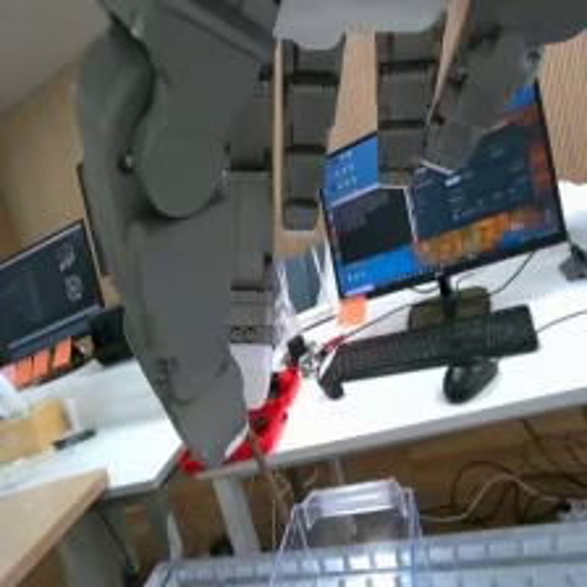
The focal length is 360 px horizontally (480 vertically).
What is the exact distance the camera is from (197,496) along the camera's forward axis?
210.0 cm

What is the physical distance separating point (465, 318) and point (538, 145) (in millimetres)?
328

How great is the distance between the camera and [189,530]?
1.873 metres

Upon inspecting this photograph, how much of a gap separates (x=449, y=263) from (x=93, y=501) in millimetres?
943

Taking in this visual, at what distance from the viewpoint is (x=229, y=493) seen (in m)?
0.738

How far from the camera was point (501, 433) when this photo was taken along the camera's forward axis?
1651 millimetres

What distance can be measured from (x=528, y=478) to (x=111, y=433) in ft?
5.032

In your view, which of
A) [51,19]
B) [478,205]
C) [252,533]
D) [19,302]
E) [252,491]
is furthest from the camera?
[51,19]

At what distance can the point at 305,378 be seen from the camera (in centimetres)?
91.9

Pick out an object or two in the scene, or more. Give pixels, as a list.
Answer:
- clear plastic container [352,504]

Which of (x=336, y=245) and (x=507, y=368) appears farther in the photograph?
(x=336, y=245)

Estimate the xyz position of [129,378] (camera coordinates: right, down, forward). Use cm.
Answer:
(-51.7, 20.1, 110.2)

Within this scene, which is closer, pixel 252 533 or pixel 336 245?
pixel 252 533

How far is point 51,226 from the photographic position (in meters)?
3.108

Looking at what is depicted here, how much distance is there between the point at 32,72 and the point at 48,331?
2.373m

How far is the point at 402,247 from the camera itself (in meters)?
0.938

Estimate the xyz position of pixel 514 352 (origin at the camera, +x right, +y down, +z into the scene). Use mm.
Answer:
(400, 84, 655)

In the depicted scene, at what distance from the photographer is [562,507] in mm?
1209
